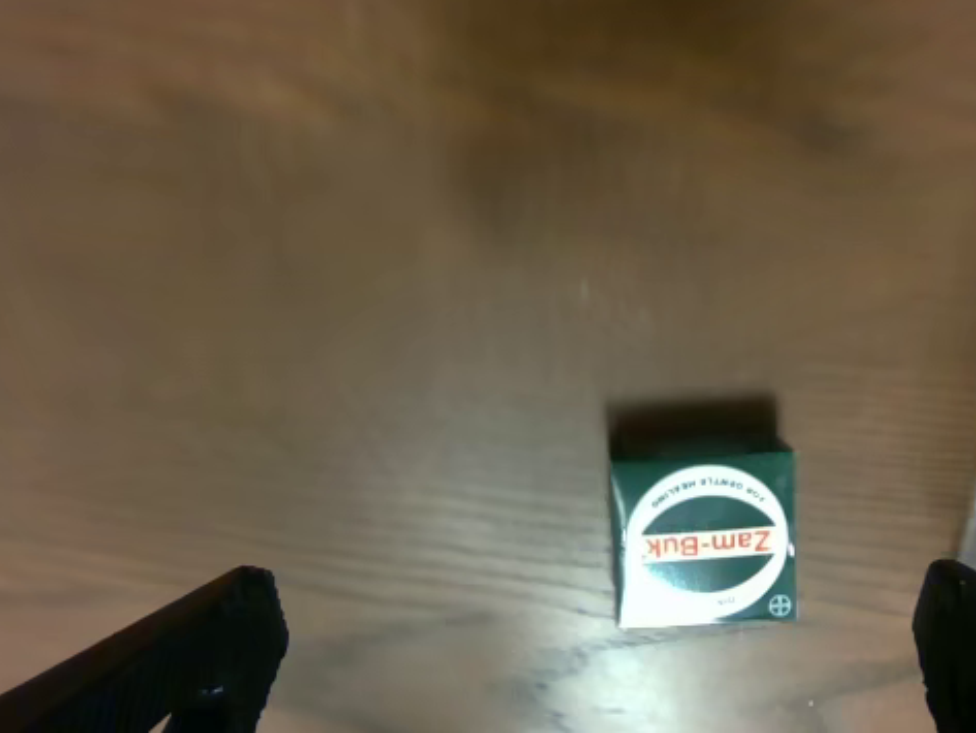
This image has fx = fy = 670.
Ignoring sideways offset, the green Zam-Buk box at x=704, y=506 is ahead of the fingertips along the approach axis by one hundred ten millimetres.
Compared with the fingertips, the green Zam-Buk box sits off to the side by forty-two millimetres right.
